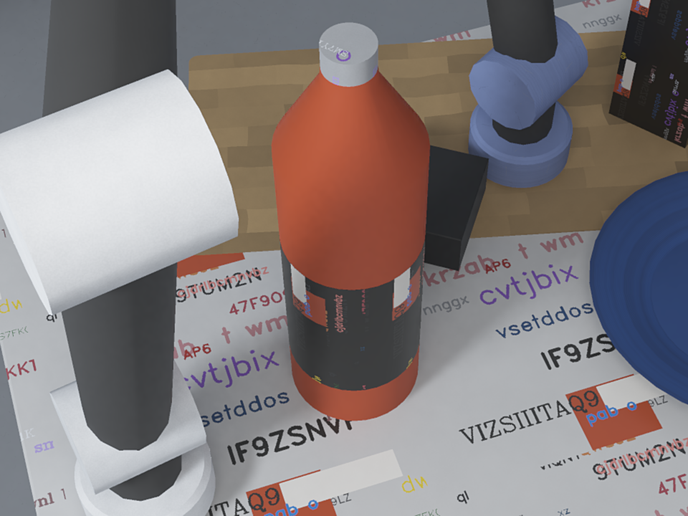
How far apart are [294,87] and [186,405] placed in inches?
15.10

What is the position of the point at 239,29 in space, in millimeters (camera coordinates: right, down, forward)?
(-176, -384, 2254)

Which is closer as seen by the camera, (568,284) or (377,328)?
(377,328)

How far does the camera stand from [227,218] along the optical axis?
1.553 feet

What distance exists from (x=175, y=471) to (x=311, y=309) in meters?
0.14

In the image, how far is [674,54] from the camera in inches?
38.61

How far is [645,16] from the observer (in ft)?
3.19

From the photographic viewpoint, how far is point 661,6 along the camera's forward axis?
0.96 meters

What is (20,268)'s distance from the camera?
988 mm

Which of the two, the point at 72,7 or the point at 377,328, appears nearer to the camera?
the point at 72,7

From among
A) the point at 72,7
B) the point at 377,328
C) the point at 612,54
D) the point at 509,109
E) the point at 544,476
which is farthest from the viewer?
the point at 612,54

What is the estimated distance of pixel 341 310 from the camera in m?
0.80

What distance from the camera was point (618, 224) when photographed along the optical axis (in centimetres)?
97.6

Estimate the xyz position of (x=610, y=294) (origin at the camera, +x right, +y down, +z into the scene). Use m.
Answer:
(0.187, 0.025, 0.943)

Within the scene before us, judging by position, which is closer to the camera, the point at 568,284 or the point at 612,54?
the point at 568,284

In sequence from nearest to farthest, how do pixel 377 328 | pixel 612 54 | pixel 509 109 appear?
pixel 377 328 < pixel 509 109 < pixel 612 54

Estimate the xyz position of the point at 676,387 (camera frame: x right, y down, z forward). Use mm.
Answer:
(221, 86, 896)

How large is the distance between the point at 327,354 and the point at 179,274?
182mm

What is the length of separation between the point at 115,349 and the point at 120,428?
14.9 centimetres

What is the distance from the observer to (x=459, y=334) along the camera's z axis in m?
0.95

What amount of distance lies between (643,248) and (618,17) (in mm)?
250

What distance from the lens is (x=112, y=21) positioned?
508 millimetres

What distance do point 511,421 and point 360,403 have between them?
4.08 inches
